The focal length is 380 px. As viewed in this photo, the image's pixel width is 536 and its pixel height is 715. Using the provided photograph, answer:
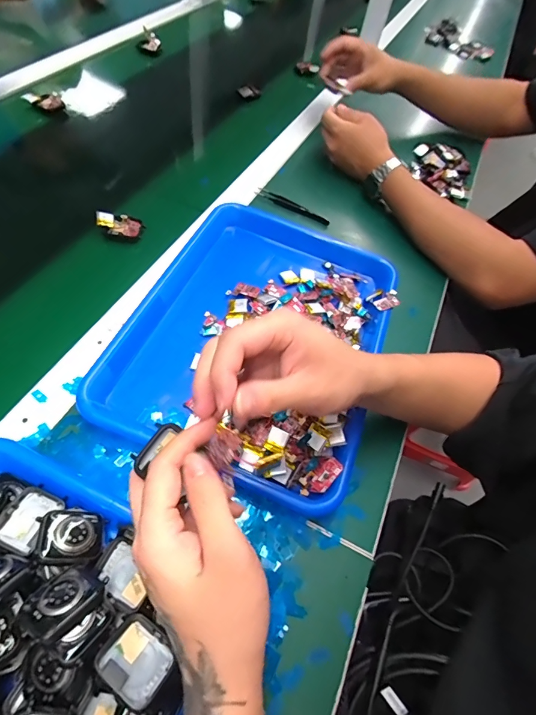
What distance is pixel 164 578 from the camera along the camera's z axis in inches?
7.42

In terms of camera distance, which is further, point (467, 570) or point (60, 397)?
point (467, 570)

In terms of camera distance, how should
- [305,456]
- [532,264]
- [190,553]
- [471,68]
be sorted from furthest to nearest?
[471,68] → [532,264] → [305,456] → [190,553]

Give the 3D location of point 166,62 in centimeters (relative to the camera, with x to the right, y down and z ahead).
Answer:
(-27.0, -78.3, 102.0)

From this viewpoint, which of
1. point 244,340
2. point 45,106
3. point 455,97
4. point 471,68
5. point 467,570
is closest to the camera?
point 244,340

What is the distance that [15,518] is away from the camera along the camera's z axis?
0.286 meters

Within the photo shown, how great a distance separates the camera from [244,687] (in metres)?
0.183

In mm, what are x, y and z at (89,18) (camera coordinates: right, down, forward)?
(-396, -752, 854)

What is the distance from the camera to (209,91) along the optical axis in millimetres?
1099

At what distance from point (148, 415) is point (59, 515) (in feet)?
0.355

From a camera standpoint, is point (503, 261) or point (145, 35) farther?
point (145, 35)

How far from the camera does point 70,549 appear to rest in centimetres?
26.4

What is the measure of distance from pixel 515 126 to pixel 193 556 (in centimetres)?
86.0

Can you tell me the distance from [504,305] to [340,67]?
1.643 ft

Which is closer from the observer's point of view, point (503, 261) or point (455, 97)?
point (503, 261)

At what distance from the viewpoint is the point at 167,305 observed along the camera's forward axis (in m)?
0.411

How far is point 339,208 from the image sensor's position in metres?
0.593

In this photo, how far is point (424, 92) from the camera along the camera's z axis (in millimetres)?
693

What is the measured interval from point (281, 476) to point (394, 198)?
43.1 centimetres

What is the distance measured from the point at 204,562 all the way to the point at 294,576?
14.7 cm

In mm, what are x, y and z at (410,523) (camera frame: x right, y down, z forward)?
(177, 206, 475)

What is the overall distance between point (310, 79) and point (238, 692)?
38.14 inches

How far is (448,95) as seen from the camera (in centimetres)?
68.1
